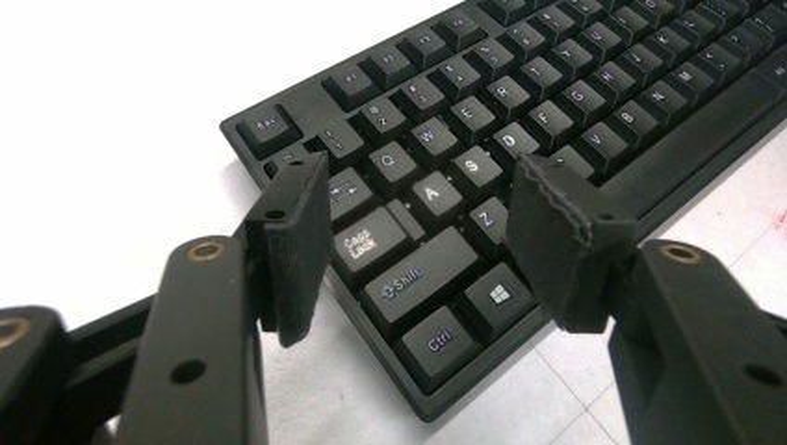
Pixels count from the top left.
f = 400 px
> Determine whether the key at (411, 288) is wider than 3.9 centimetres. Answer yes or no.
no
